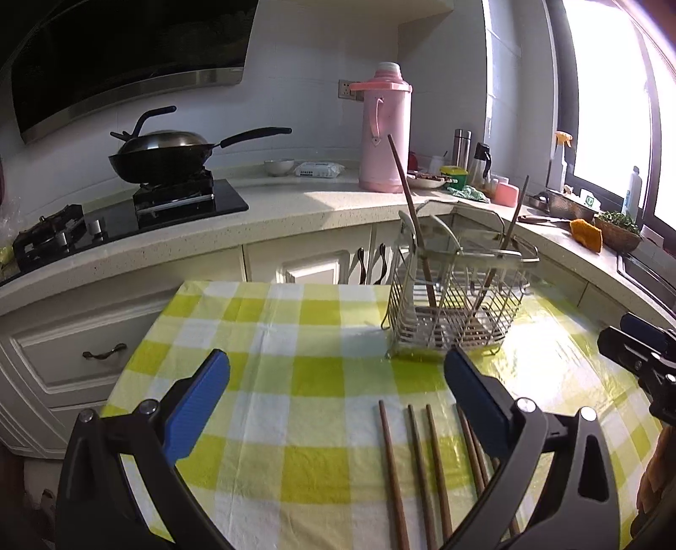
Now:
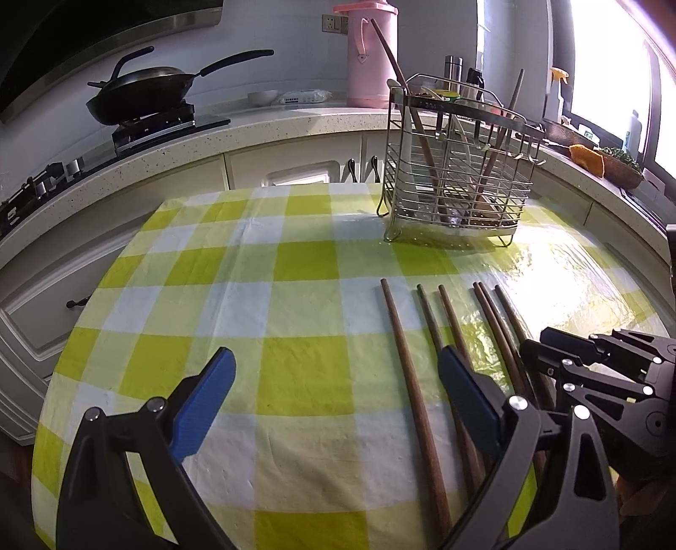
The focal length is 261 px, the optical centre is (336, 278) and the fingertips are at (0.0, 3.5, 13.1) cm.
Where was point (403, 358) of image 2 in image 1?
[390, 466]
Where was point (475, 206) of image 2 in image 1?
[469, 323]
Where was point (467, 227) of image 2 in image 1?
[459, 345]
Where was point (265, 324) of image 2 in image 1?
[285, 434]
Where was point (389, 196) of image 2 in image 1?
[393, 314]
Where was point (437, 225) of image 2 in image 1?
[432, 349]
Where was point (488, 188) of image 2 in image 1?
[484, 302]
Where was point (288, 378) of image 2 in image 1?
[303, 477]
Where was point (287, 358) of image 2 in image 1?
[302, 463]
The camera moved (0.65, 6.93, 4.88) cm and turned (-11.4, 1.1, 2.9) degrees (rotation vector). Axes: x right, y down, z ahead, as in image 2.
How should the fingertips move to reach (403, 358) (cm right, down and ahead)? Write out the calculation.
Same point in image 1: (390, 466)
Lens distortion: too large to triangulate
Depth by eye ≈ 16.0 cm
Right of the camera ≈ 4.4 cm
Down from the camera ≈ 5.2 cm
Offset = (right, down, depth) - fingertips = (4.4, 5.2, 16.0) - (0.0, 3.5, 13.1) = (4.4, 1.7, 2.9) cm
Is that point where the fingertips would close? no
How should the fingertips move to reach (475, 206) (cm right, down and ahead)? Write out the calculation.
Same point in image 1: (469, 323)
Lens distortion: too large to triangulate
Depth by eye ≈ 23.6 cm
Right of the camera ≈ 14.4 cm
Down from the camera ≈ -7.5 cm
Offset = (right, down, depth) - fingertips = (14.4, -7.5, 23.6) - (0.0, 3.5, 13.1) = (14.4, -11.0, 10.5) cm
Is that point where the fingertips would close? no
